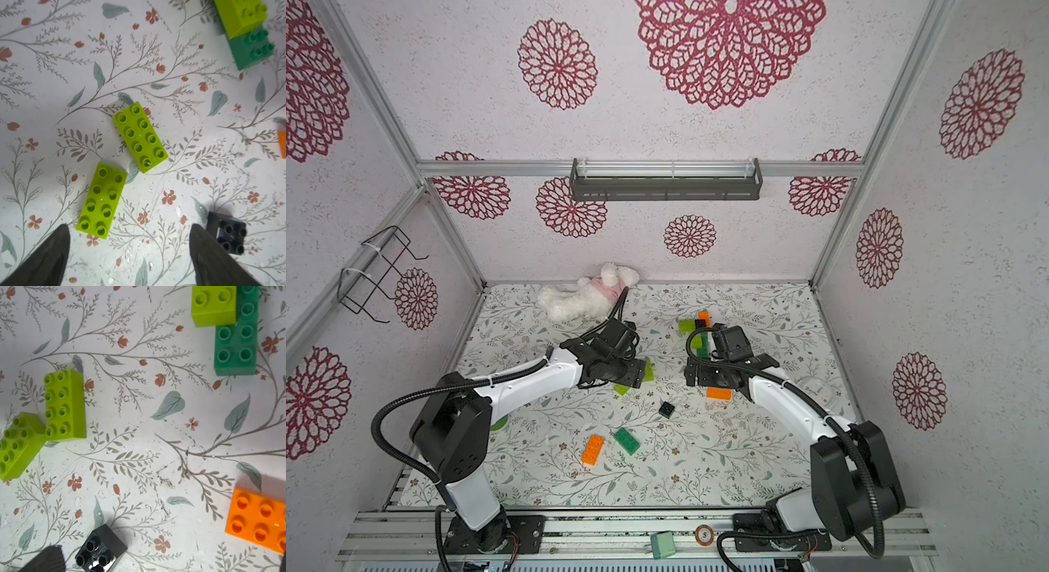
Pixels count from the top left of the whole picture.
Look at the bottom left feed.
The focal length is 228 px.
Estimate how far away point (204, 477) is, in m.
0.20
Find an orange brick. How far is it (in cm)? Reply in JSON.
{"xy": [278, 523], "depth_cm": 16.0}
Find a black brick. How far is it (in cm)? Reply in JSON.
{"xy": [101, 553], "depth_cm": 20.1}
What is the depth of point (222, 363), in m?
0.18
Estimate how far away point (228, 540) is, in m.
0.19
